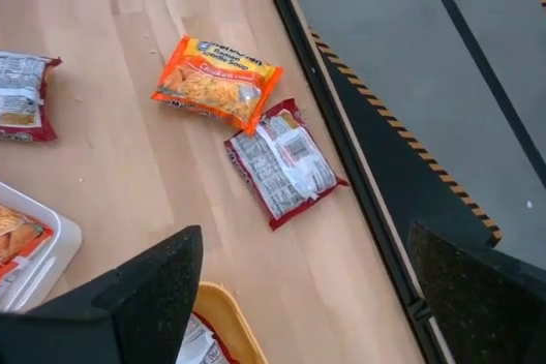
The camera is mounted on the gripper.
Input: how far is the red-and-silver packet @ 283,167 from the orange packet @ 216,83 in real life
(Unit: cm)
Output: 14 cm.
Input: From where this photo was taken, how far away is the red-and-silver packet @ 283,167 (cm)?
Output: 43 cm.
